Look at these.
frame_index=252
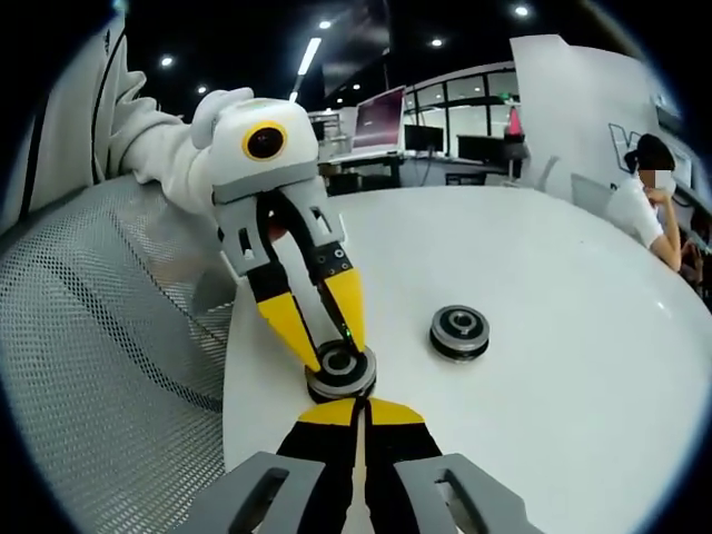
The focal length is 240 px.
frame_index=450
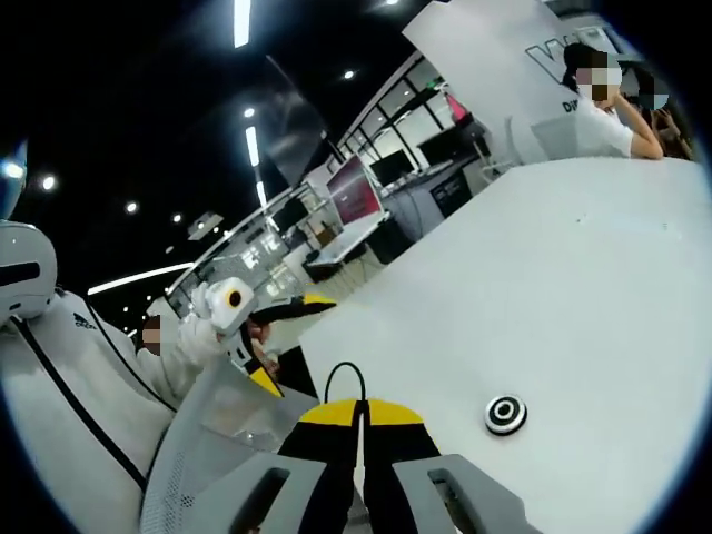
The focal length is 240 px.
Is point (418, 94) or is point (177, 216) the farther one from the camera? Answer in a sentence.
Of point (418, 94) and point (177, 216), the camera is farther from point (177, 216).
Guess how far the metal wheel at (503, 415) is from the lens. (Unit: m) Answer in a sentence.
From where the picture was taken, the metal wheel at (503, 415) is about 0.16 m away.
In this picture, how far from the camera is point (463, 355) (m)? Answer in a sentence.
The estimated depth of point (463, 355) from the camera is 0.28 m.
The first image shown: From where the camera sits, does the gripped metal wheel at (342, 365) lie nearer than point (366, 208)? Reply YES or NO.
YES.
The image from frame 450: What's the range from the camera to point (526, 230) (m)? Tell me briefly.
The camera sees point (526, 230) at a depth of 0.41 m.
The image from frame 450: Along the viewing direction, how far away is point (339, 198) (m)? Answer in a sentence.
From where the picture was taken, point (339, 198) is about 0.94 m away.
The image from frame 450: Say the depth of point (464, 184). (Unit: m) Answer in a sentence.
As far as I can tell, point (464, 184) is 2.01 m from the camera.
